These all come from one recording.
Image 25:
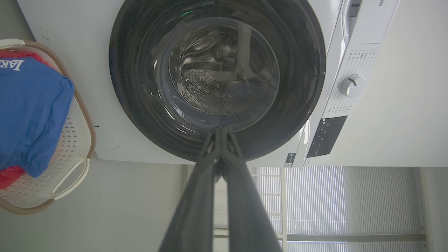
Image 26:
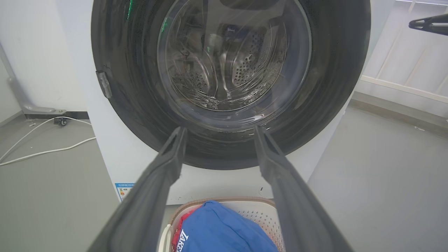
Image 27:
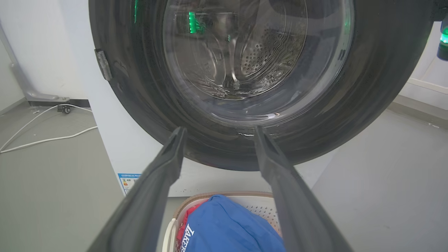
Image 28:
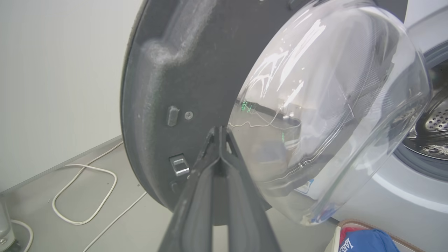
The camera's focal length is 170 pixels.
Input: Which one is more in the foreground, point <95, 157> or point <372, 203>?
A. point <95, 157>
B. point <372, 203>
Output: B
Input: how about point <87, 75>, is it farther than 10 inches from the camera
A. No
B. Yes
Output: B
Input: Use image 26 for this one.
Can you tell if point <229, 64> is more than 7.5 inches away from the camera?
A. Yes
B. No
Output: A
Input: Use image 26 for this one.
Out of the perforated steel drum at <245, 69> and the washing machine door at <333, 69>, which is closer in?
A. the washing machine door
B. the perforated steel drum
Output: A
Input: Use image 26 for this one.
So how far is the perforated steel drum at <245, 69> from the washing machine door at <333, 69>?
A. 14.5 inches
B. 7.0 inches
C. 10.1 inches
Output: B
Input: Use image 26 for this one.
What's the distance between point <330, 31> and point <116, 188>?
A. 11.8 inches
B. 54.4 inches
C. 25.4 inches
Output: C
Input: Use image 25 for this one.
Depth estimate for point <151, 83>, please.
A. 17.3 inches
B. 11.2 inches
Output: A
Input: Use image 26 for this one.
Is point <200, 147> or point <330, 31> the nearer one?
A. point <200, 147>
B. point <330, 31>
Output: B
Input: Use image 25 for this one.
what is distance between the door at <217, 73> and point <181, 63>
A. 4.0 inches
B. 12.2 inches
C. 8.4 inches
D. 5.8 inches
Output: A
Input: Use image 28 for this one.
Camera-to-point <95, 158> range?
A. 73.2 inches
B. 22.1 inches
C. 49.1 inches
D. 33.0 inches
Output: D
